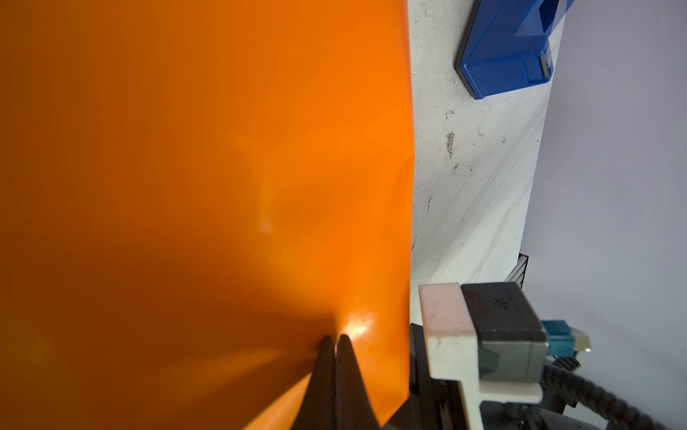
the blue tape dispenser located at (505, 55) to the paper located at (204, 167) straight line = 25.4 centimeters
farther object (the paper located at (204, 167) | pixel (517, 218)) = Pixel (517, 218)
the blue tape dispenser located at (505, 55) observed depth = 20.4 centimeters
